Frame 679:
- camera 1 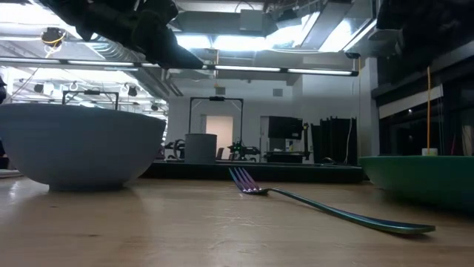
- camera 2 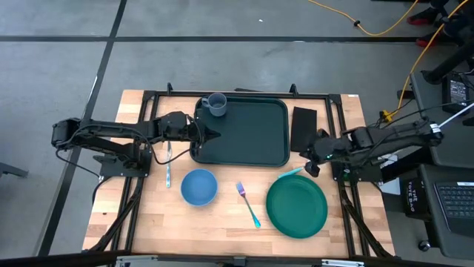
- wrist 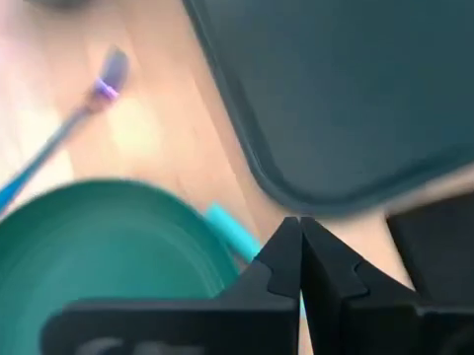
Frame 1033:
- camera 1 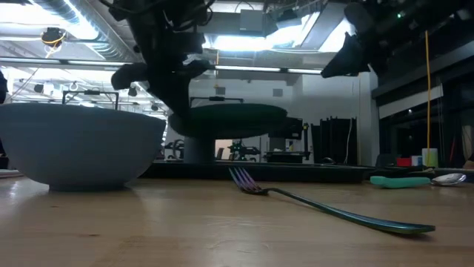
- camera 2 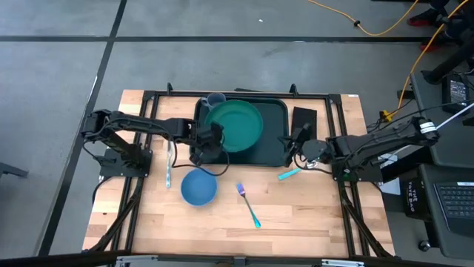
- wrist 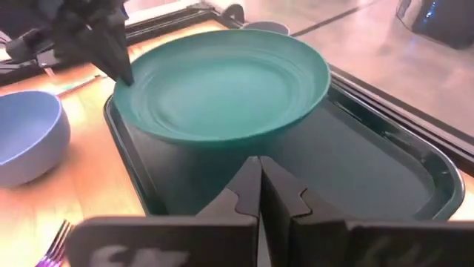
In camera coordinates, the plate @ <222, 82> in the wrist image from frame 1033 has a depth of 337 millimetres.
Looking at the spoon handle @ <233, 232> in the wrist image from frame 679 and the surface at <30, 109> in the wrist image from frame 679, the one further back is the surface at <30, 109> in the wrist image from frame 679.
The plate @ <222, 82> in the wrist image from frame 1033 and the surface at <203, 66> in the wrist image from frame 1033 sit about 41 millimetres from each other.
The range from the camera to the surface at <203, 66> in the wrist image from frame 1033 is 350 millimetres.
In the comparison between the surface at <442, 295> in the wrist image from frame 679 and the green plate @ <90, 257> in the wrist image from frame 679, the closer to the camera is the surface at <442, 295> in the wrist image from frame 679.
